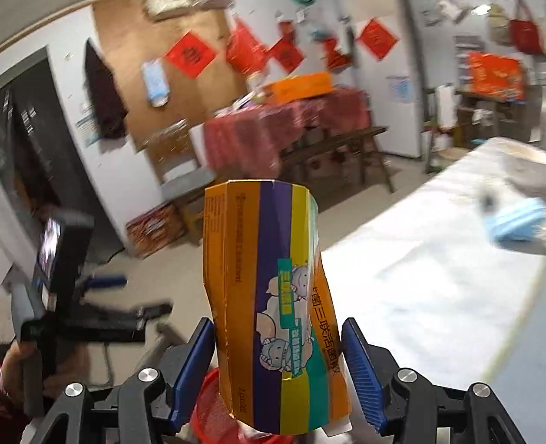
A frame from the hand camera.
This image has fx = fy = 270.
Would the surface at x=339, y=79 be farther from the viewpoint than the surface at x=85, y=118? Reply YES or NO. YES
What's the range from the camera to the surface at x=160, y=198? 6.4ft
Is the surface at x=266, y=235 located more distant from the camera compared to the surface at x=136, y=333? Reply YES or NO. NO
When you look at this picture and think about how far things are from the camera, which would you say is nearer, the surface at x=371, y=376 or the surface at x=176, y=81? The surface at x=371, y=376
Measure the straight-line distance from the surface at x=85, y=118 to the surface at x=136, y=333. 6.3ft
